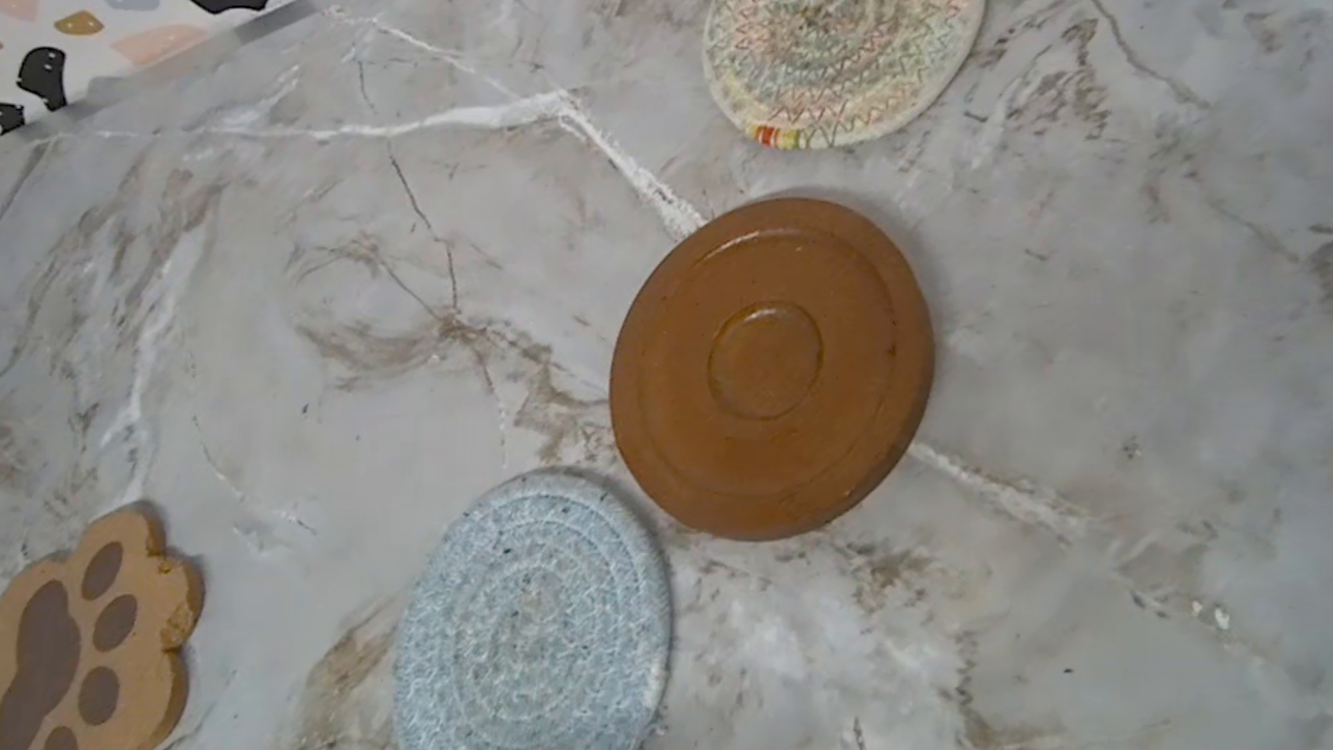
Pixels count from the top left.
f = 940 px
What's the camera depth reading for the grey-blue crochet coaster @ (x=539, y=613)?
12.1 inches

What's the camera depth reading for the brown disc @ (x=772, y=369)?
12.0 inches

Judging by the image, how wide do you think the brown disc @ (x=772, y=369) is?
4.3 inches

